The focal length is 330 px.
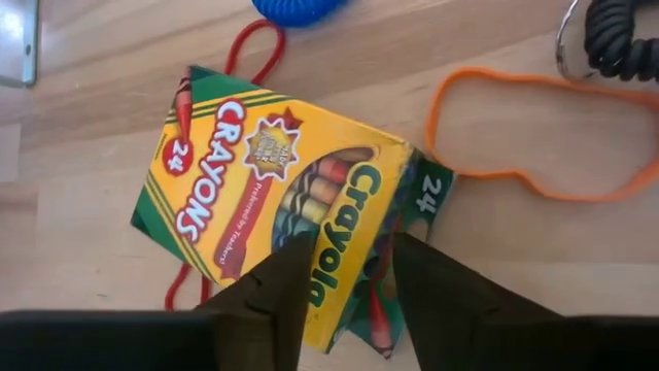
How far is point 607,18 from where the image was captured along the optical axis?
0.093 m

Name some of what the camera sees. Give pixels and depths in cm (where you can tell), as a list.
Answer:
- red rubber band (252,46)
- yellow-and-green crayon box (258,175): 11.5 cm

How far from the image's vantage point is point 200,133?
0.412 ft

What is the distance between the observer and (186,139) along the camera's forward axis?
0.128m

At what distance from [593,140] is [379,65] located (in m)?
0.076

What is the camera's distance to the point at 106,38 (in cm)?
20.3

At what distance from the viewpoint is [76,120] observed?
21.0 cm

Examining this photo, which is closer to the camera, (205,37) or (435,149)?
(435,149)

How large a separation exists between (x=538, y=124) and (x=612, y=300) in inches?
2.26

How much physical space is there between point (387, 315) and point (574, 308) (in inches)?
2.26

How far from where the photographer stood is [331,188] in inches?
4.10

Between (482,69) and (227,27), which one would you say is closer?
(482,69)

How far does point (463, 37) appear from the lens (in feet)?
0.391

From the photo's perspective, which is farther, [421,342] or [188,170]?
[188,170]

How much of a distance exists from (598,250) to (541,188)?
0.95 inches

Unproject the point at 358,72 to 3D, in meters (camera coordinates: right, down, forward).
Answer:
(0.013, -0.046, 0.135)

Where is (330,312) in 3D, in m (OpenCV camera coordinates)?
(0.001, 0.039, 0.103)

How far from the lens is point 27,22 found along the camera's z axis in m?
0.238
